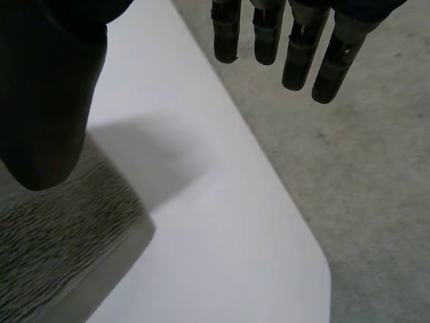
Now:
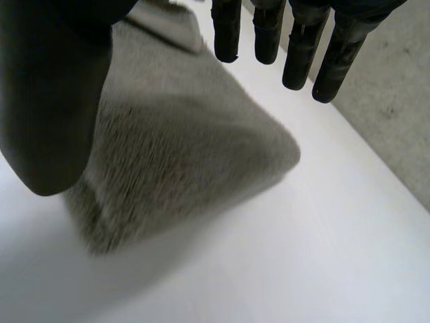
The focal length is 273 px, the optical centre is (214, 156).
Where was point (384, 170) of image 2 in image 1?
[233, 116]
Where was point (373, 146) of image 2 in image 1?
[228, 88]
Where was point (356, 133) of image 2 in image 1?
[211, 70]
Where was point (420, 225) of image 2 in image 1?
[254, 175]
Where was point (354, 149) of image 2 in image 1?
[200, 86]
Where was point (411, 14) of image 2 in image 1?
out of view
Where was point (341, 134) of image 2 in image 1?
[187, 67]
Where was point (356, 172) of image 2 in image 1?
[192, 111]
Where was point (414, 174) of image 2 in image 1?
[263, 122]
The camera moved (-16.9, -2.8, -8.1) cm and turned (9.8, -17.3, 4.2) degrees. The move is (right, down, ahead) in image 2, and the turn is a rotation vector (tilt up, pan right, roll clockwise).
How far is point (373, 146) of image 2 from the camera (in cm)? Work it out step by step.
Same point in image 1: (228, 88)
Lens distortion: small
Without the rotation = (228, 88) rotated by (-9.8, 17.3, -4.2) degrees = (309, 130)
Disparity in x = 309 - 373 = -64 px
Pixels from centre = 309 - 214 = 95 px
Depth = (focal length * move right - pixels from centre * move ahead) / disparity = (273 * (-16.9) - 95 * (-8.1)) / (-64) = (-4613.7 - (-769.5)) / (-64) = -3844.2 / (-64) = 60.1 cm
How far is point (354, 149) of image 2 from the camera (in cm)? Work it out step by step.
Same point in image 1: (200, 86)
Lens distortion: small
Without the rotation = (200, 86) rotated by (-9.8, 17.3, -4.2) degrees = (280, 131)
Disparity in x = 280 - 354 = -74 px
Pixels from centre = 280 - 214 = 66 px
Depth = (focal length * move right - pixels from centre * move ahead) / disparity = (273 * (-16.9) - 66 * (-8.1)) / (-74) = (-4613.7 - (-534.6)) / (-74) = -4079.1 / (-74) = 55.1 cm
